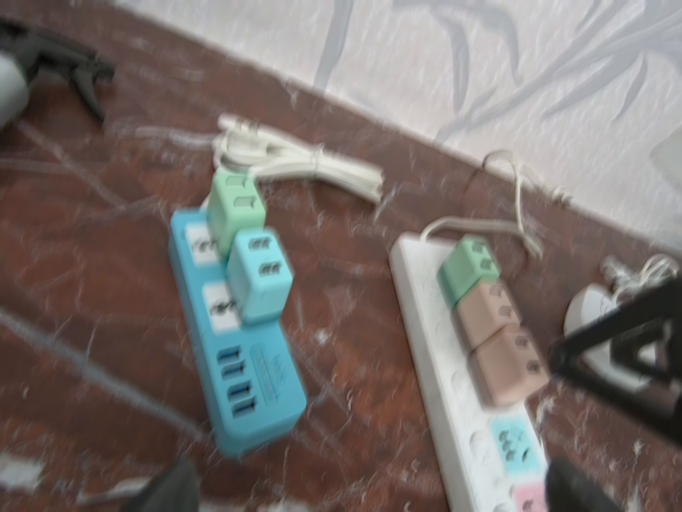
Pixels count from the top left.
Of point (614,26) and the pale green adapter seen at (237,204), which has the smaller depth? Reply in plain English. Of point (614,26) and the pale green adapter seen at (237,204), the camera is closer to the pale green adapter seen at (237,204).
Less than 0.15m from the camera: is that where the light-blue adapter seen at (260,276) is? nope
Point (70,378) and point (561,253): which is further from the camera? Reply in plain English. Of point (70,378) and point (561,253), the one with the larger depth is point (561,253).
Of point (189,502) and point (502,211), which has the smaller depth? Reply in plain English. Of point (189,502) and point (502,211), the one in front from the camera's view is point (189,502).
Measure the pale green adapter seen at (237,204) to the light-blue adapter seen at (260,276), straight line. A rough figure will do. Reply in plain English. Taking depth into account, the pale green adapter seen at (237,204) and the light-blue adapter seen at (260,276) are 0.05m apart.
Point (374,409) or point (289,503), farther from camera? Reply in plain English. Out of point (374,409) and point (289,503), the one further from the camera is point (374,409).
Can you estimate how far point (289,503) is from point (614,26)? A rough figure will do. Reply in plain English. A straight line from point (614,26) to point (289,503) would be 0.64m long.
